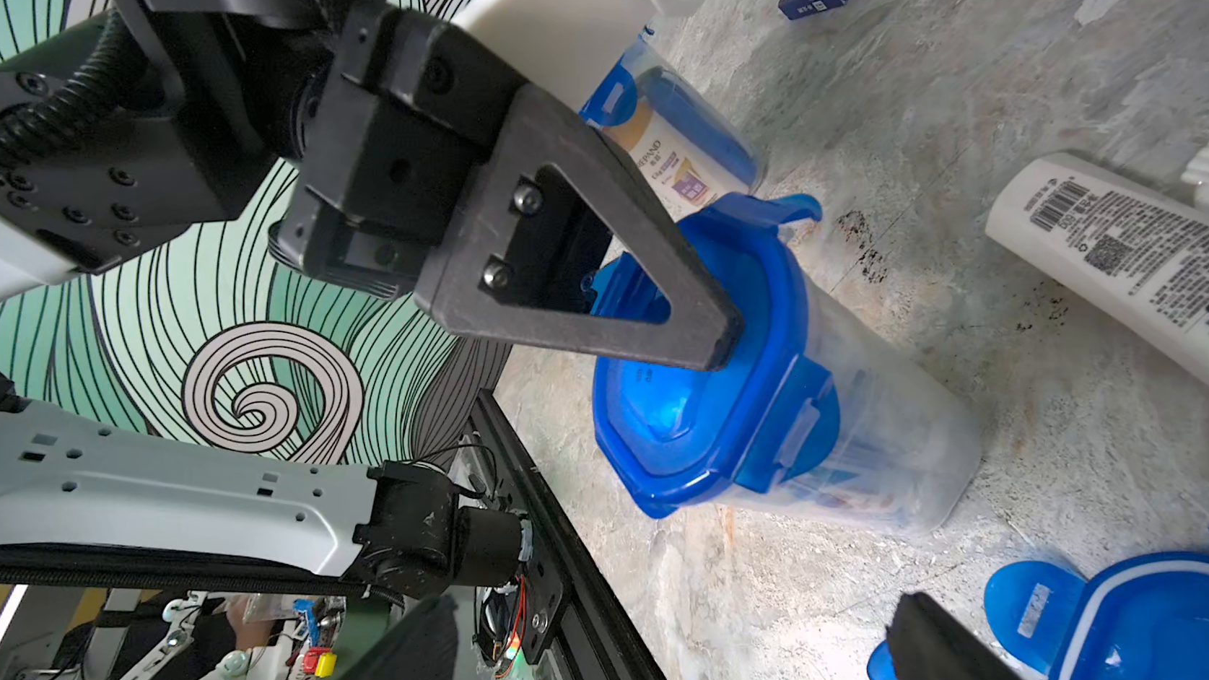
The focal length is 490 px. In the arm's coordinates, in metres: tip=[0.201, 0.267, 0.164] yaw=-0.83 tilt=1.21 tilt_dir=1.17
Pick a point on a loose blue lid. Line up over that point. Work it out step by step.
Loose blue lid: at (1195, 665)
Where the gripper would land: (974, 648)
Offset right in the picture ≈ 0.061 m
Offset up in the picture ≈ -0.006 m
Picture right, in the arm's axes = (cos(yaw), sin(yaw)) = (cos(-0.83), sin(-0.83)) = (0.675, -0.738)
Picture up, in the arm's axes = (-sin(yaw), cos(yaw)) = (0.738, 0.675)
Move = offset right × picture right + offset up × picture up = 0.061 × (0.675, -0.738) + (-0.006) × (0.738, 0.675) = (0.037, -0.049) m
New position = tip + move = (0.201, 0.267) + (0.037, -0.049) = (0.238, 0.218) m
Distance to move = √(0.037² + (-0.049)²) = 0.061 m
Lined up already (within 0.02 m)? 0.061 ≥ 0.02, so no
